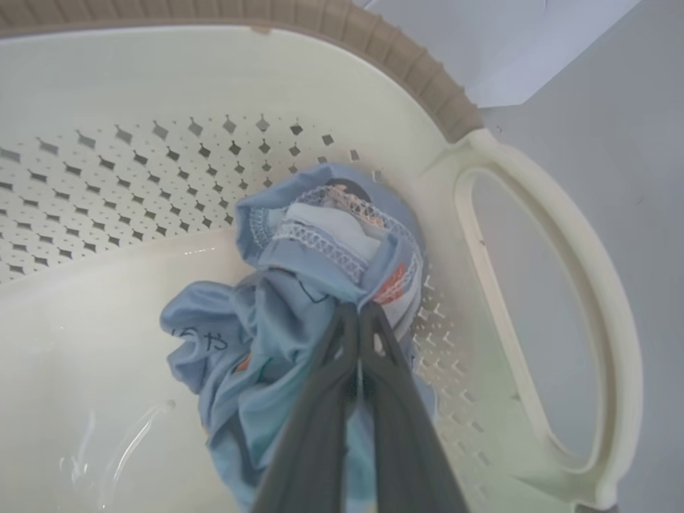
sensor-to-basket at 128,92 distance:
10.7 centimeters.
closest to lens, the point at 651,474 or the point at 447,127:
The point at 447,127.
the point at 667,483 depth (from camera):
24.5 centimeters.
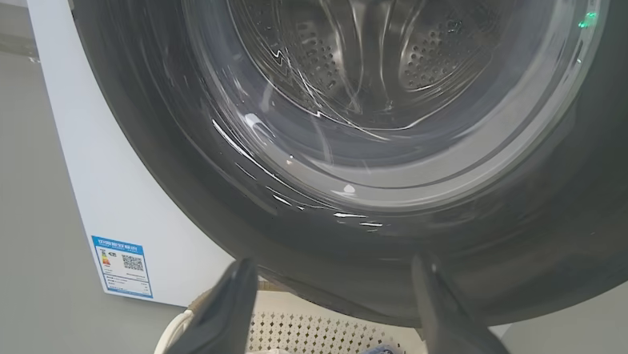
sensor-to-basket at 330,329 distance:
51.9 centimeters.
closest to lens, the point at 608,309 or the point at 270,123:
The point at 270,123.
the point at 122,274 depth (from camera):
54.4 centimeters.
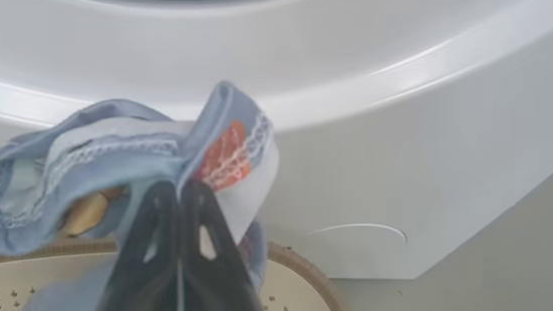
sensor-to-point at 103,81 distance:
24.4 centimeters.
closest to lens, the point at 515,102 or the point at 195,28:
The point at 195,28.
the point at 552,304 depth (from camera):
55.4 centimeters.
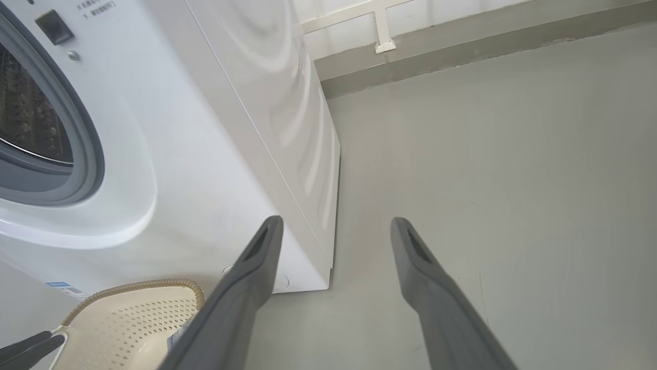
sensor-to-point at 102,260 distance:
42.9 centimeters.
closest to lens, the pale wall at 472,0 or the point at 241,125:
The point at 241,125.
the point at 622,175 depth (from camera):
44.2 centimeters.
